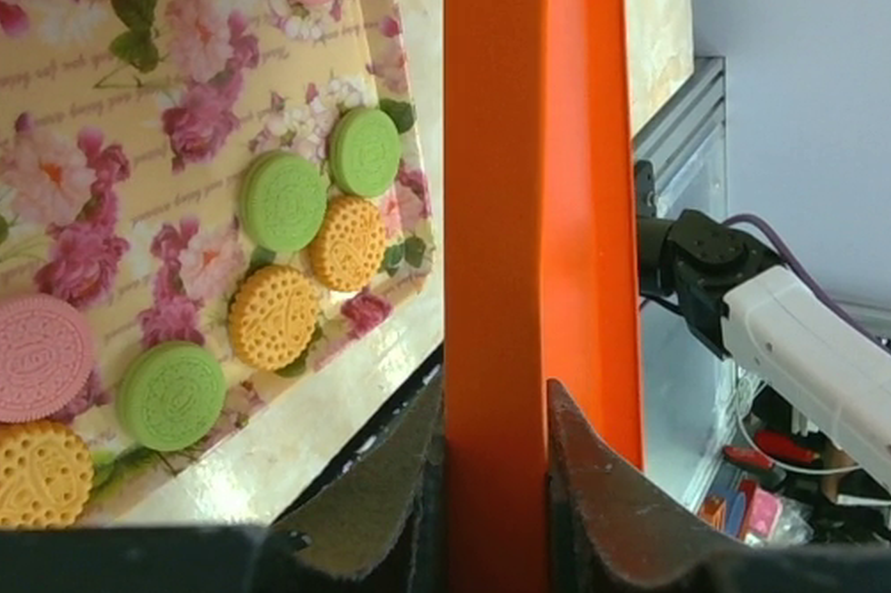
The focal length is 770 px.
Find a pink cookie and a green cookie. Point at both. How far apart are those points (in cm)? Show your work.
Pink cookie: pixel (22, 354), depth ≈ 25.7 cm
Green cookie: pixel (173, 387), depth ≈ 30.9 cm
Difference across the image ≈ 3.4 cm
Depth difference = 30.9 - 25.7 = 5.2 cm
Distance = √(difference across the image² + depth difference²) = √(3.4² + 5.2²) = 6.2 cm
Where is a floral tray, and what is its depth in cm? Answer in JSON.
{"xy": [32, 59], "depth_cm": 25.0}
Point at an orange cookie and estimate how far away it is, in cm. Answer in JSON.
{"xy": [22, 485], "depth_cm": 26.3}
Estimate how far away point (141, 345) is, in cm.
30.2
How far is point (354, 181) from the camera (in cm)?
37.5
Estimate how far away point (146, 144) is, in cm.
28.8
